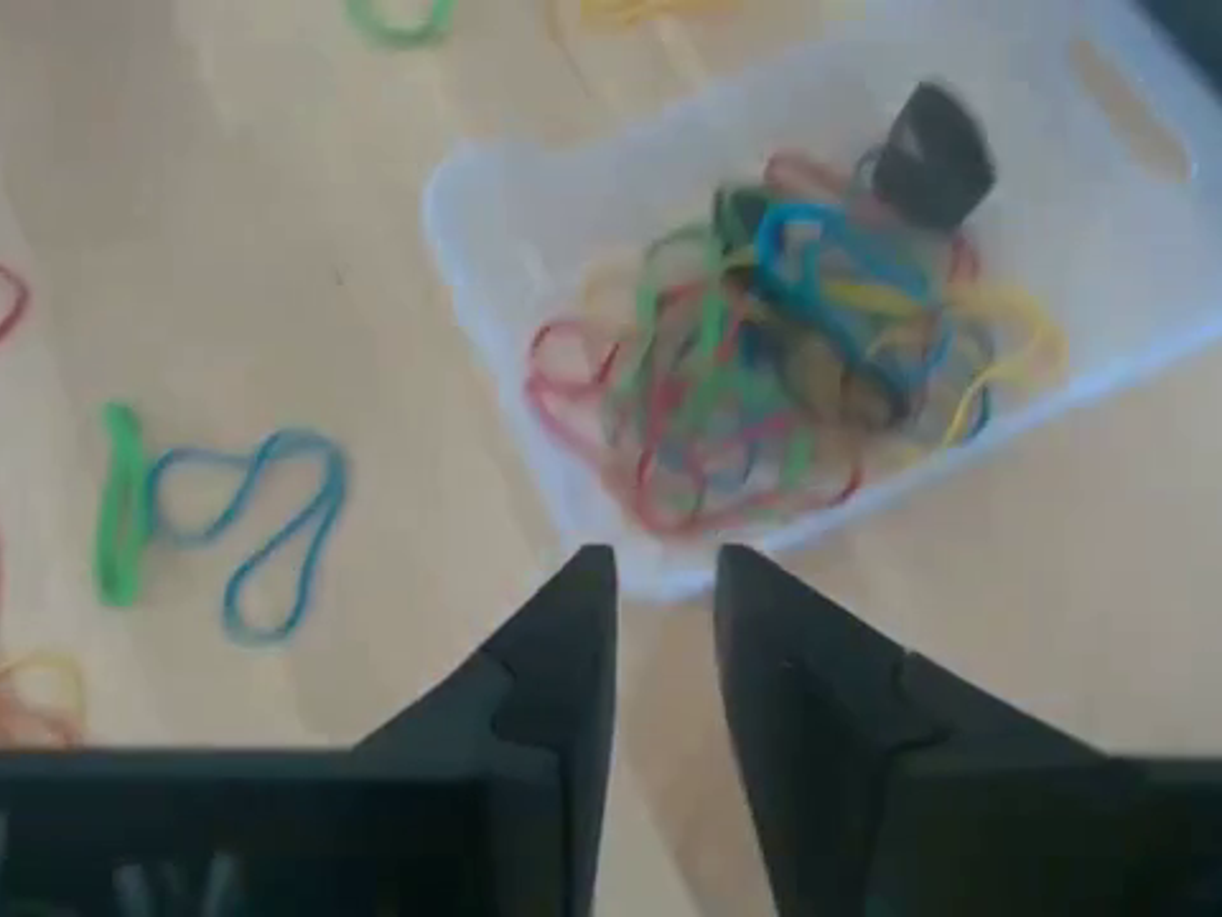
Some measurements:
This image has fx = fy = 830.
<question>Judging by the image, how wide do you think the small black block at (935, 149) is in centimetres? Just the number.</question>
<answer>4.0</answer>
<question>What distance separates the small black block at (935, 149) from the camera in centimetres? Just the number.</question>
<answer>27.4</answer>
